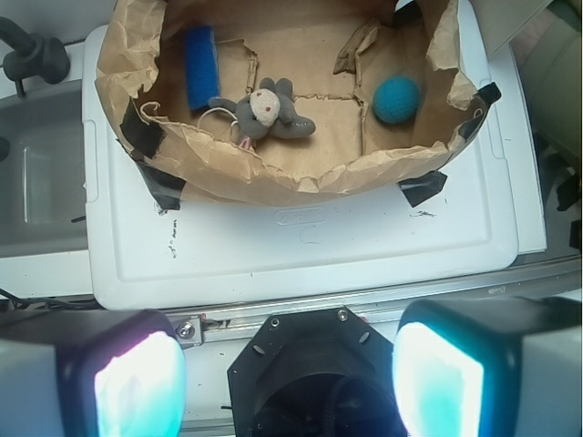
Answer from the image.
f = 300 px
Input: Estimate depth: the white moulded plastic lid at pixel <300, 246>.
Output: The camera sees the white moulded plastic lid at pixel <300, 246> at a depth of 28.0 cm.
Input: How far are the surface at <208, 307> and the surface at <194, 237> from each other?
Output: The segment joining the surface at <208, 307> and the surface at <194, 237> has a length of 6.7 cm.
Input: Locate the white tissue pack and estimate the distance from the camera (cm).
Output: I can't answer that: there isn't a white tissue pack in the photo.
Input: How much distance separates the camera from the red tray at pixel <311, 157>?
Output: There isn't a red tray in this view.
